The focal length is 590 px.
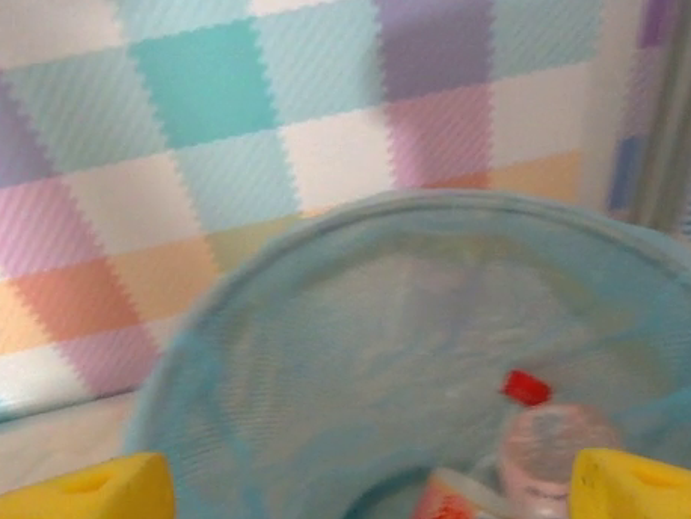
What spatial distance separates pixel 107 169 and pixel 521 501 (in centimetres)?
37.8

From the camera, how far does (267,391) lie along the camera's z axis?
342mm

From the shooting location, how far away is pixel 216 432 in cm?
28.8

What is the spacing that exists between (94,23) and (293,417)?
290 millimetres

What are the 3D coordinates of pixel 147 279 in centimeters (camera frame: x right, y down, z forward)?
(-18.2, 1.9, 55.0)

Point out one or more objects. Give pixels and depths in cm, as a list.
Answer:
- pink bottle (548, 457): 30.6 cm
- translucent blue liner (335, 347): 38.1 cm

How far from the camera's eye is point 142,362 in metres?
0.620

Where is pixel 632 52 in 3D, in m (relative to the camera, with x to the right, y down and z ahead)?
(0.240, -0.173, 0.485)

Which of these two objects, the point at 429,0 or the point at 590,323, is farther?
the point at 429,0

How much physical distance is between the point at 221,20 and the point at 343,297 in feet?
0.693

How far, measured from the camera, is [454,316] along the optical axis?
39.0cm

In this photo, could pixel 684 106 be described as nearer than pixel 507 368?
No

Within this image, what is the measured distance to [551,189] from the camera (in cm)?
56.7

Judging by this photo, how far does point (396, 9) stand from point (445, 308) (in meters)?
0.218

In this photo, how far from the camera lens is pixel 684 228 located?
0.565 m

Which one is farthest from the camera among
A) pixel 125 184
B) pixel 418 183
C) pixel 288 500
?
pixel 418 183

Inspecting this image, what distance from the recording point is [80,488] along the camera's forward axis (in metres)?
0.079

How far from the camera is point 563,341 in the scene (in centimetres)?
36.0
